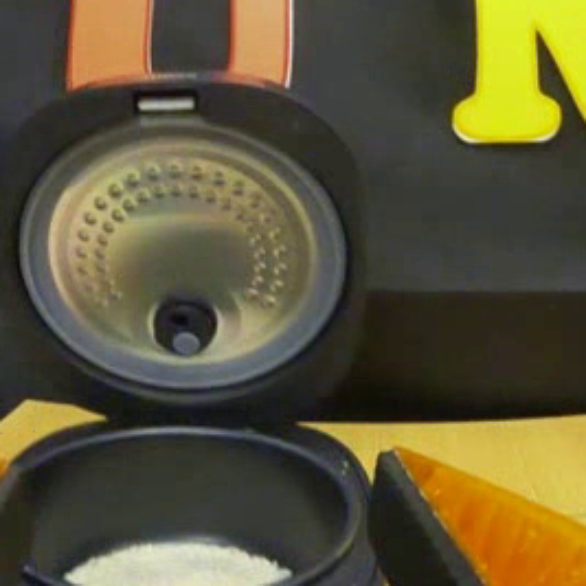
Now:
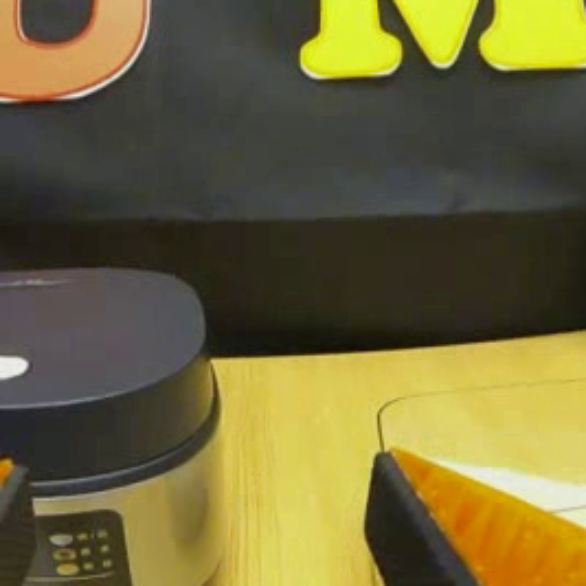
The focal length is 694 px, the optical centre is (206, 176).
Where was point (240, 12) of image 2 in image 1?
[389, 64]
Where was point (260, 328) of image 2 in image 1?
[397, 401]
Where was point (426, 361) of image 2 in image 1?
[558, 436]
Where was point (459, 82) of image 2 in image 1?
out of view
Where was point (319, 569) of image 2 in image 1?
out of view
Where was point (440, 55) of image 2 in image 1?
out of view
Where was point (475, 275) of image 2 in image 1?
out of view
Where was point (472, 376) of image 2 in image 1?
out of view
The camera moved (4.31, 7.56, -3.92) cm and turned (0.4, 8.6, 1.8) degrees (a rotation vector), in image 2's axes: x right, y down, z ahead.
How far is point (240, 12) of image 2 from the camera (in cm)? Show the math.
In image 1: (389, 64)
Lens distortion: too large to triangulate
Estimated depth ≈ 73.9 cm
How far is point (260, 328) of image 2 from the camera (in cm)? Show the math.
In image 1: (397, 401)
Lens distortion: too large to triangulate
Estimated depth ≈ 76.1 cm
